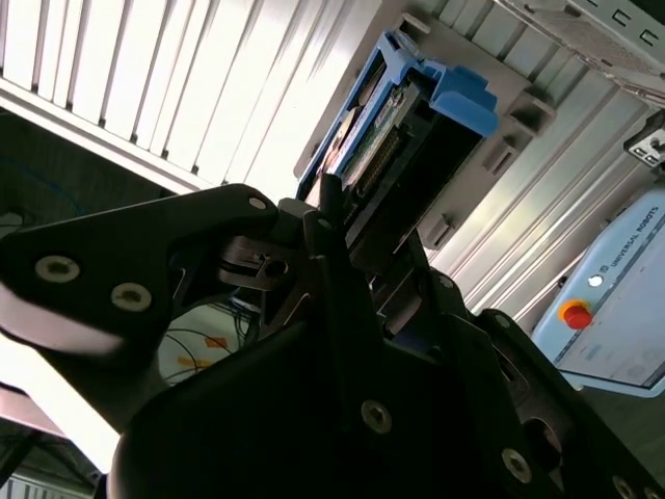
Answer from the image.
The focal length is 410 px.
Input: Checking: how far is the spot at (150, 47) from the hard drive at (406, 125)? Use m. Return JSON.
Output: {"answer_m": 0.421}
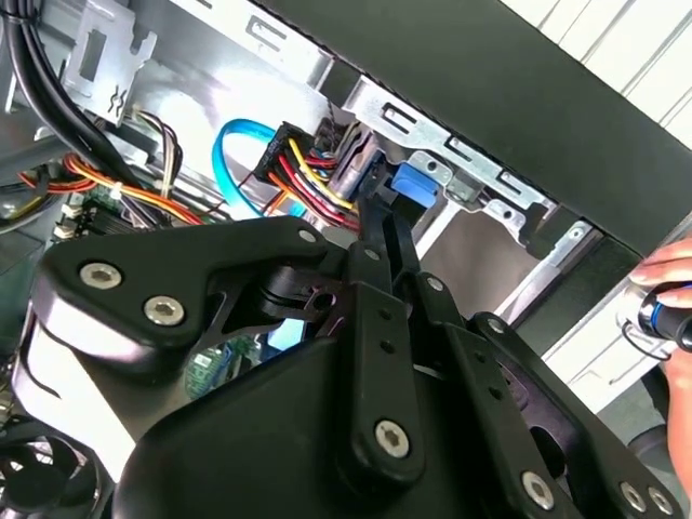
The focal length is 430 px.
Input: Checking: how far is the blue handle at (413, 191) from the spot at (88, 413)? Use m. Return JSON.
Output: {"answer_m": 0.121}
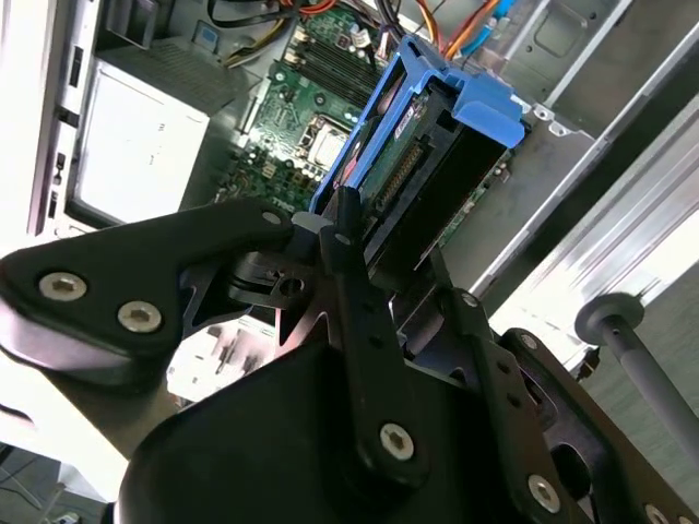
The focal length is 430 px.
Input: Checking: how far is the spot at (288, 355) from the blue carrier at (437, 143)? Use m. Return JSON.
Output: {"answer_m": 0.073}
